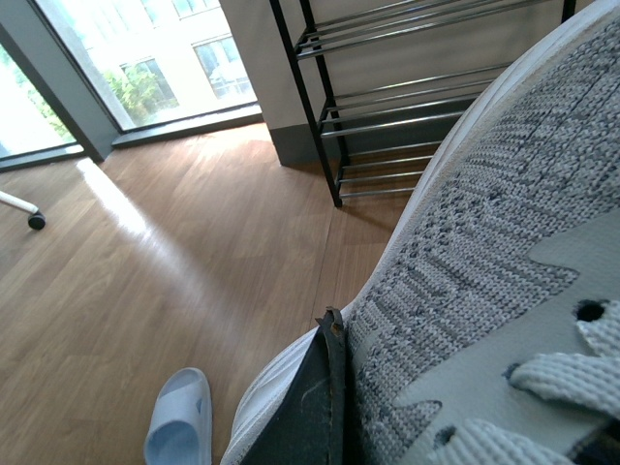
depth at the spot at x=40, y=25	53 in
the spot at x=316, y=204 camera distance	37 in
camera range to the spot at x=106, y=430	26 in
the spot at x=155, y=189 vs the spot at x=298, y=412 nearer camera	the spot at x=298, y=412
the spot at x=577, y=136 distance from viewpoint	3 in
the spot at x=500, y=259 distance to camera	3 in
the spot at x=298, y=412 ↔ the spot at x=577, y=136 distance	3 in
